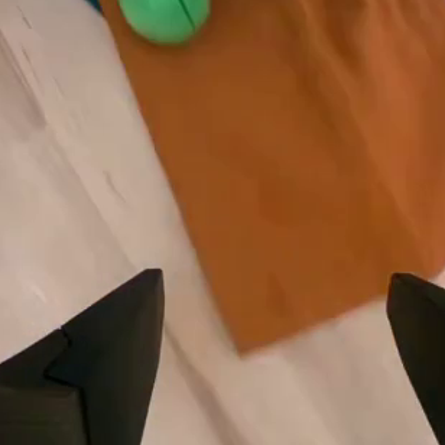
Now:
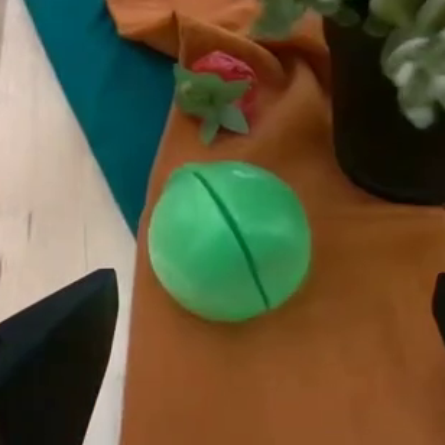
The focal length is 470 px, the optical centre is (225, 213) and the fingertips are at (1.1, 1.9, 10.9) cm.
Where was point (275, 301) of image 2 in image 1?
[199, 26]
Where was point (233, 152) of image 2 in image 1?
out of view
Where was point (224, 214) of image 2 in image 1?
out of view
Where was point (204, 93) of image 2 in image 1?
out of view
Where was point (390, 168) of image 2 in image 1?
out of view
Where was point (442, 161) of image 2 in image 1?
out of view
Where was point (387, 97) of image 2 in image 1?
out of view
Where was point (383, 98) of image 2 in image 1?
out of view
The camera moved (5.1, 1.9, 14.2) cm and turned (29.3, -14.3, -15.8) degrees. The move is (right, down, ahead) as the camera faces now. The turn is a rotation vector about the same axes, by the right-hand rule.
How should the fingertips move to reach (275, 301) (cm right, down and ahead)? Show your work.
In image 1: (199, 26)
Lens distortion: small
Without the rotation = (199, 26) rotated by (-29.3, 14.3, 15.8) degrees = (334, 289)
Parallax in x = 334 - 275 = 59 px
Pixels from centre = 334 - 225 = 109 px
Depth = (focal length · move right - pixels from centre · move ahead) / parallax = (470 · 5.1 - 109 · 14.2) / 59 = (2397 - 1547.8) / 59 = 849.2 / 59 = 14.4 cm
Right of the camera = (x - centre x) · depth / focal length = (275 - 225) · 14.4 / 470 = 1.5 cm
Down from the camera = (y - centre y) · depth / focal length = (301 - 213) · 14.4 / 470 = 2.7 cm
From the fingertips = (right, down, depth) - fingertips = (1.5, 2.7, 14.4) - (1.1, 1.9, 10.9) = (0.4, 0.8, 3.5) cm
Would closing now pinch that exact spot? no
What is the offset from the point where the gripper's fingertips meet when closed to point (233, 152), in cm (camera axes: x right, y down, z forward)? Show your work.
In image 1: out of view, so can't triangulate
Depth ≈ 19.6 cm
Right of the camera = (x - centre x) · depth / focal length = (233 - 225) · 19.6 / 470 = 0.3 cm
Down from the camera = (y - centre y) · depth / focal length = (152 - 213) · 19.6 / 470 = -2.5 cm
From the fingertips = (right, down, depth) - fingertips = (0.3, -2.5, 19.6) - (1.1, 1.9, 10.9) = (-0.8, -4.4, 8.7) cm
Would closing now pinch that exact spot? no
